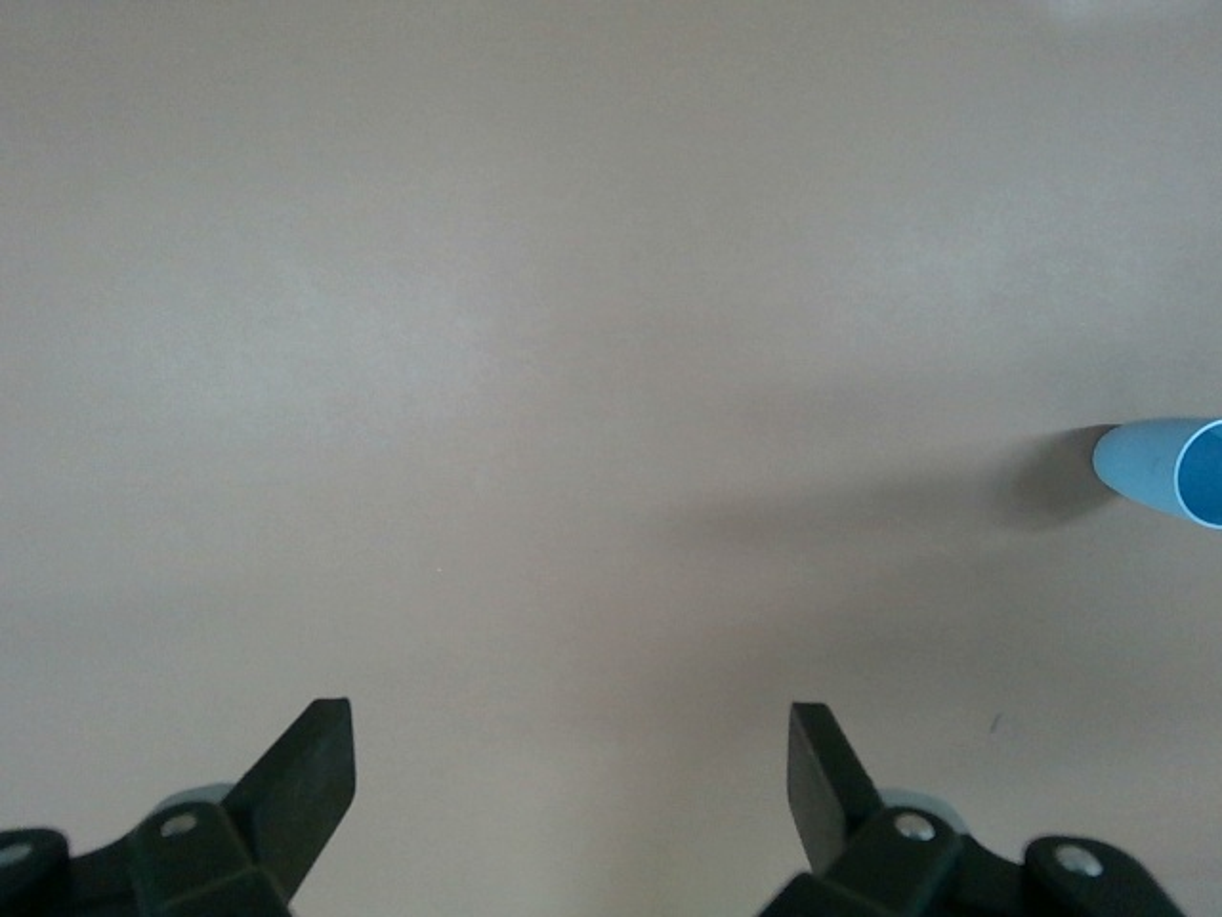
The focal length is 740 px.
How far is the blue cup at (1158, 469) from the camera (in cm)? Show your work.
Physical size ≈ 7.0 cm
Edge pixels: (1158, 419), (1158, 509)
Size in the image = 509 - 419 = 90 px
Distance from the camera = focal length · physical size / size in the image = 740 · 7.0 / 90 = 57.6 cm
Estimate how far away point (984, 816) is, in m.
0.658
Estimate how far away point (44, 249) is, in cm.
56.8
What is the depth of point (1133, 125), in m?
0.579
